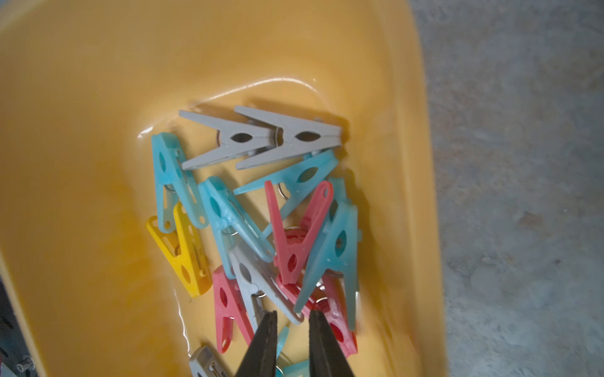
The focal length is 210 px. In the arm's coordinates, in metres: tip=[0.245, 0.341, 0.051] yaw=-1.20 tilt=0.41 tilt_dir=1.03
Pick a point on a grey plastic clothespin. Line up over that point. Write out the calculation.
Grey plastic clothespin: pixel (258, 287)
Spot straight below the gripper: (298, 309)
Offset right in the picture ≈ -0.025 m
Offset up in the picture ≈ 0.001 m
Picture right, in the arm's axes = (cos(yaw), sin(yaw)) = (cos(-1.20), sin(-1.20)) = (0.362, -0.932)
Picture up, in the arm's axes = (-sin(yaw), cos(yaw)) = (0.932, 0.362)
Move = offset right × picture right + offset up × picture up = -0.025 × (0.362, -0.932) + 0.001 × (0.932, 0.362) = (-0.008, 0.024) m
Goal = tip + move = (0.245, 0.341) + (-0.008, 0.024) = (0.237, 0.365) m
Length of the move = √((-0.008)² + 0.024²) = 0.025 m
Lined up before moving (within 0.02 m)? 0.025 ≥ 0.02, so no
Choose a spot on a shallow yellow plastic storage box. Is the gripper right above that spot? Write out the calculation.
Shallow yellow plastic storage box: pixel (97, 130)
Spot straight below the gripper: (298, 309)
Offset right in the picture ≈ -0.111 m
Offset up in the picture ≈ 0.082 m
Picture right, in the arm's axes = (cos(yaw), sin(yaw)) = (cos(-1.20), sin(-1.20)) = (0.362, -0.932)
Picture up, in the arm's axes = (-sin(yaw), cos(yaw)) = (0.932, 0.362)
Move = offset right × picture right + offset up × picture up = -0.111 × (0.362, -0.932) + 0.082 × (0.932, 0.362) = (0.036, 0.133) m
Goal = tip + move = (0.245, 0.341) + (0.036, 0.133) = (0.281, 0.474) m
Length of the move = √(0.036² + 0.133²) = 0.138 m
Lined up (within 0.02 m)? 0.138 ≥ 0.02, so no
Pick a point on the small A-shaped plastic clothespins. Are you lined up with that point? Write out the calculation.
Small A-shaped plastic clothespins: pixel (294, 241)
Spot straight below the gripper: (298, 309)
Offset right in the picture ≈ -0.004 m
Offset up in the picture ≈ 0.029 m
Picture right, in the arm's axes = (cos(yaw), sin(yaw)) = (cos(-1.20), sin(-1.20)) = (0.362, -0.932)
Picture up, in the arm's axes = (-sin(yaw), cos(yaw)) = (0.932, 0.362)
Move = offset right × picture right + offset up × picture up = -0.004 × (0.362, -0.932) + 0.029 × (0.932, 0.362) = (0.026, 0.014) m
Goal = tip + move = (0.245, 0.341) + (0.026, 0.014) = (0.271, 0.355) m
Length of the move = √(0.026² + 0.014²) = 0.030 m
Lined up (within 0.02 m)? 0.030 ≥ 0.02, so no
